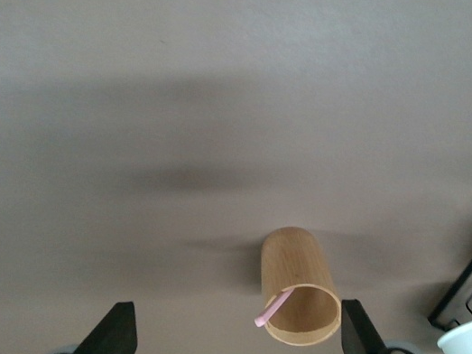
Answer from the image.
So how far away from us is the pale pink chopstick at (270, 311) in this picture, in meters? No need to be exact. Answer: About 0.35 meters.
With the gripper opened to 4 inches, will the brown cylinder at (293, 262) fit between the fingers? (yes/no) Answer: Yes.
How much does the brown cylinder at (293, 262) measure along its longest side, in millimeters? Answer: About 139 millimeters.
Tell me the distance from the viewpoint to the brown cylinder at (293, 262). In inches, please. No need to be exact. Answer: About 15 inches.
